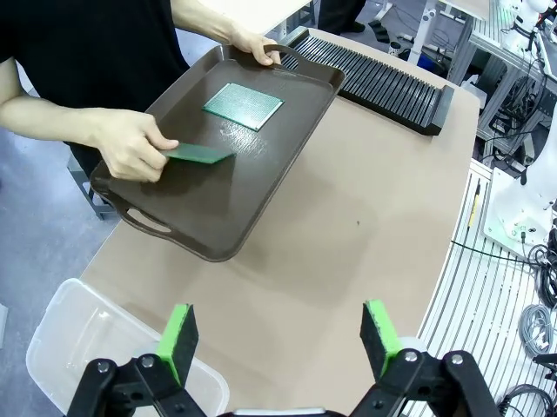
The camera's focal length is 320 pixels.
The distance between the camera and the point at 459,274 comes out to 66.2 cm.
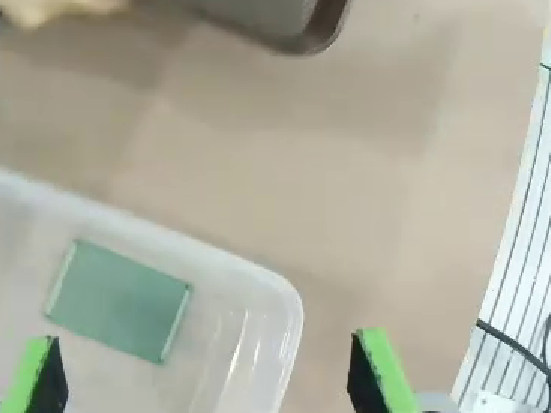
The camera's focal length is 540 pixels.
The distance between the camera and the point at 144,107 comes out to 50.7 cm.
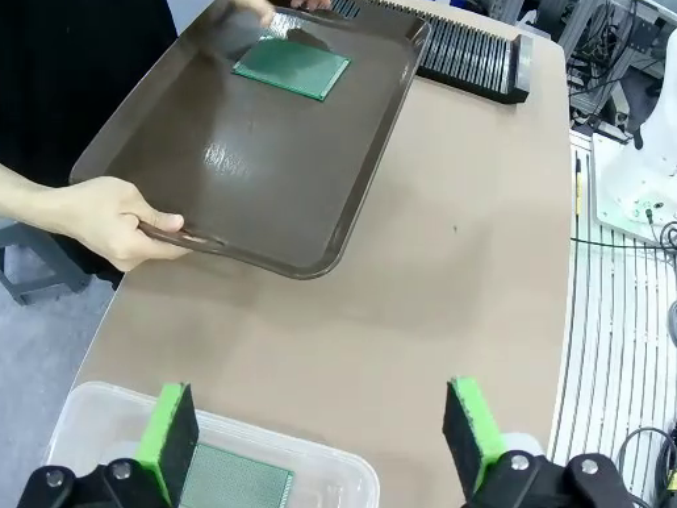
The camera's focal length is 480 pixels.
The distance between the camera and the point at 435,37 comes out to 83.2 cm.
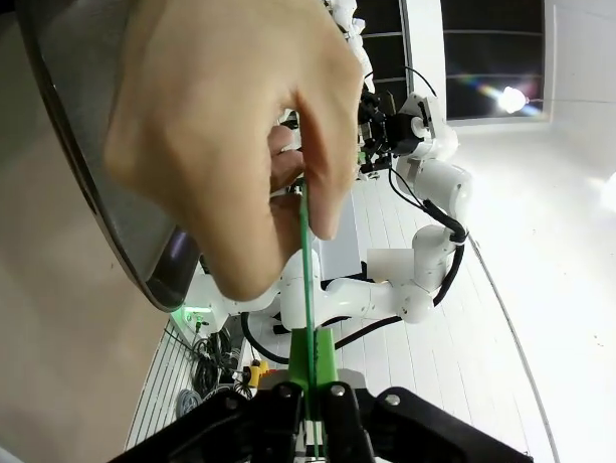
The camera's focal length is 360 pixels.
The distance between the camera and the point at 532,139 comes out to 464.6 cm.
